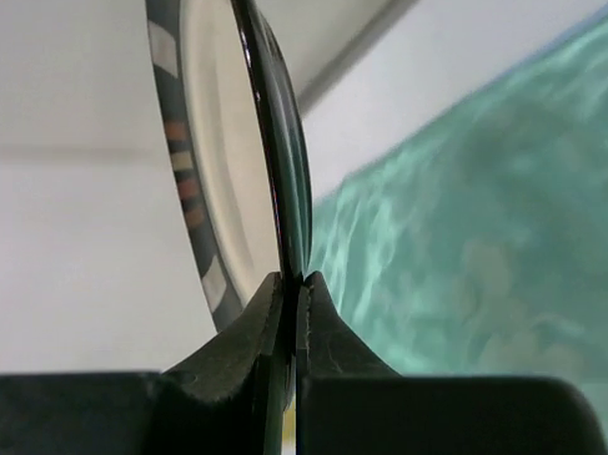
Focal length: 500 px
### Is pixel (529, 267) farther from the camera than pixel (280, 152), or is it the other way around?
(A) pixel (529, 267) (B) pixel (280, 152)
(A) pixel (529, 267)

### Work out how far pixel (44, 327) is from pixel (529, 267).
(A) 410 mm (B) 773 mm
(B) 773 mm

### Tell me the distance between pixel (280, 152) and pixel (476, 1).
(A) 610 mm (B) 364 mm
(B) 364 mm

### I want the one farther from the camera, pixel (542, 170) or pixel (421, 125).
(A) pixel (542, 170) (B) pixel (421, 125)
(B) pixel (421, 125)

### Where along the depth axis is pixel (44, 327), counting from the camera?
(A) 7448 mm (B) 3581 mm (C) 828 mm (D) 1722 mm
(C) 828 mm

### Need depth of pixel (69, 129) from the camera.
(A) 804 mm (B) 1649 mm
(A) 804 mm

